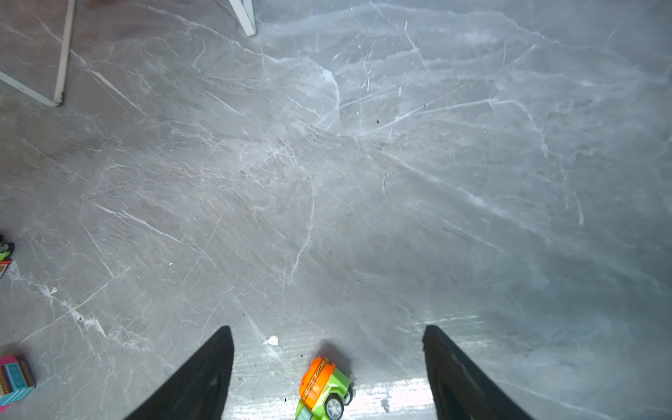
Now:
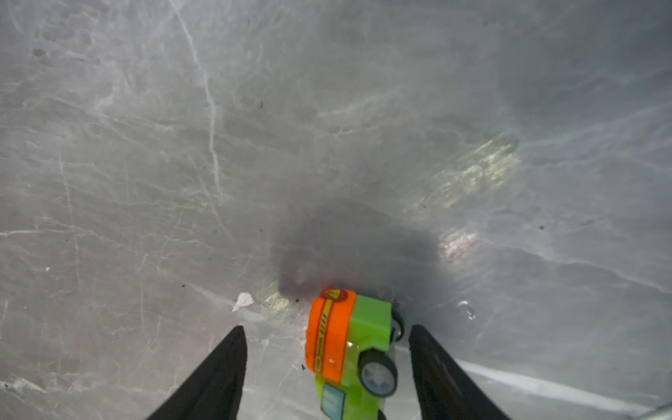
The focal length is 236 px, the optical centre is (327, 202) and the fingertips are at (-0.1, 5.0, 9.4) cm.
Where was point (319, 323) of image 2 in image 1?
[316, 369]
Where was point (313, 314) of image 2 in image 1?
[312, 366]
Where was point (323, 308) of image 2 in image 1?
[319, 364]
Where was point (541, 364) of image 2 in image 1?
out of view
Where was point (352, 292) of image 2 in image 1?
[334, 364]
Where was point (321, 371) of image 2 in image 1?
[305, 397]
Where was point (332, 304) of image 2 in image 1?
[325, 363]
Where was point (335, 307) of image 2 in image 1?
[325, 366]
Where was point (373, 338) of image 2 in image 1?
[338, 389]
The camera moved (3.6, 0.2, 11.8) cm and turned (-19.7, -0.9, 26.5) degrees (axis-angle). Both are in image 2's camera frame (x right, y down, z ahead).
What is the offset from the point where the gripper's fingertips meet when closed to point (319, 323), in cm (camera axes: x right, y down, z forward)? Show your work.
In image 1: (316, 369)
Lens distortion: small, but non-square pixels can throw off triangulation
Depth by eye ≈ 8.7 cm
Right of the camera ≈ -0.3 cm
Down from the camera ≈ 4.2 cm
From the fingertips = (right, down, depth) - fingertips = (-0.3, 4.2, 8.7) - (-0.1, 5.0, 9.4) = (-0.2, -0.8, -0.7) cm
If I closed now, would that point be between the fingertips? maybe
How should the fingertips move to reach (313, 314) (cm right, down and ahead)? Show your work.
In image 1: (312, 366)
Lens distortion: small, but non-square pixels can throw off triangulation
Depth by eye ≈ 9.1 cm
Right of the camera ≈ -0.6 cm
Down from the camera ≈ 4.0 cm
From the fingertips = (right, down, depth) - fingertips = (-0.6, 4.0, 9.1) - (-0.1, 5.0, 9.4) = (-0.5, -1.0, -0.3) cm
If I closed now, would that point be between the fingertips? maybe
